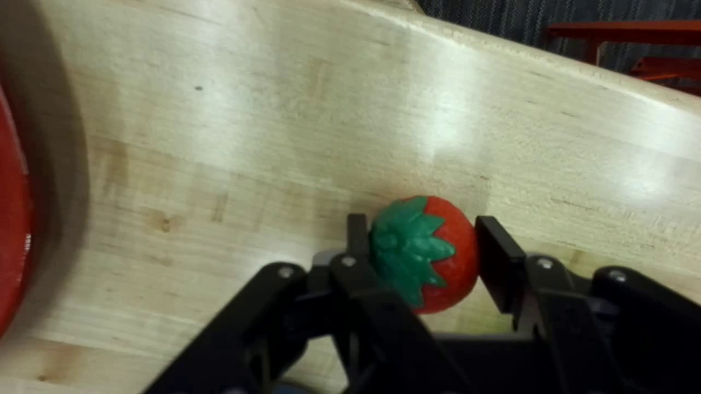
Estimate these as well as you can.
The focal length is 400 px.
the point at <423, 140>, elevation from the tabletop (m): 0.000
